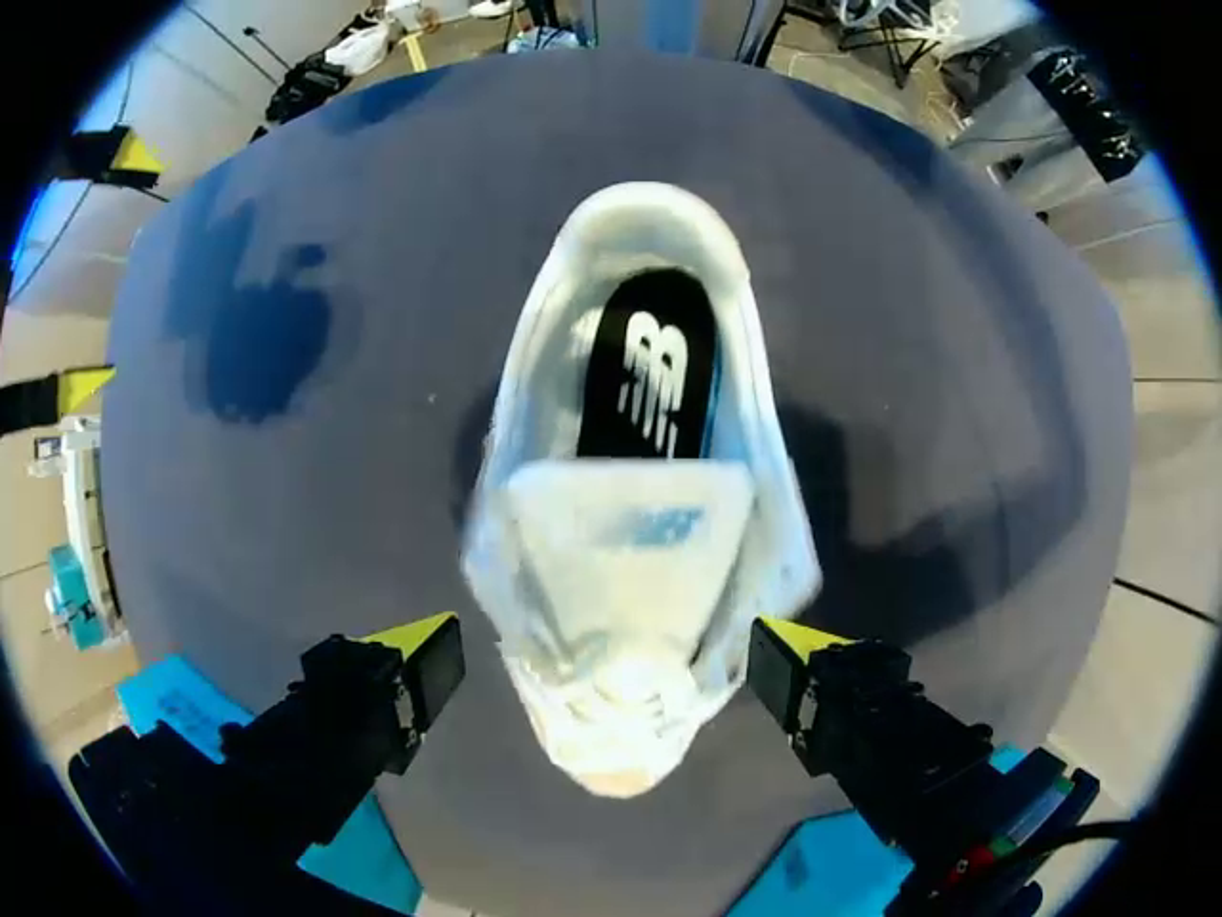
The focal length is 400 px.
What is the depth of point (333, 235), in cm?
20.6
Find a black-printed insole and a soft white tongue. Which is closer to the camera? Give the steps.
Black-printed insole: at (652, 371), depth: about 16.6 cm
Soft white tongue: at (631, 539), depth: about 11.7 cm
Comparison: 11.7 < 16.6
Closer to the camera: soft white tongue
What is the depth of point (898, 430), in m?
0.204
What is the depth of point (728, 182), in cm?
19.6
